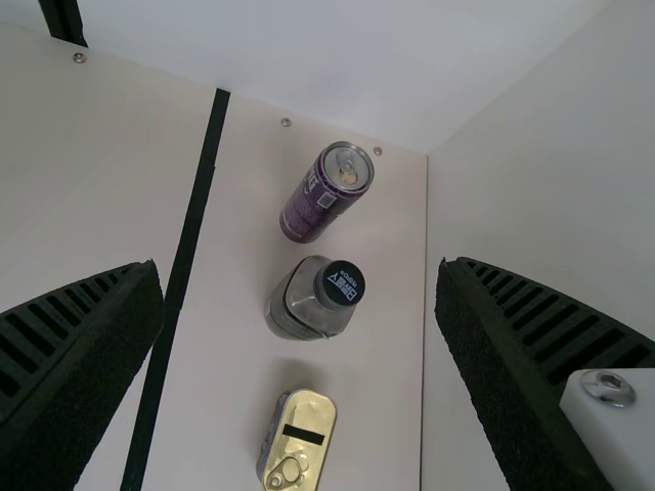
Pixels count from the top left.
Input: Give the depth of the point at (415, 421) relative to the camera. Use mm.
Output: Somewhere near 484 mm.
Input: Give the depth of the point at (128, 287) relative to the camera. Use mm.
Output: Somewhere near 95 mm.
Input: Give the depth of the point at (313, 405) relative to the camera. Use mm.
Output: Somewhere near 402 mm.
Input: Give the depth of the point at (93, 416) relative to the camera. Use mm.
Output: Somewhere near 77 mm.
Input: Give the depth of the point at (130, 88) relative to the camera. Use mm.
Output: Somewhere near 484 mm.
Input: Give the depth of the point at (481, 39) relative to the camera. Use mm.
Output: Somewhere near 424 mm.
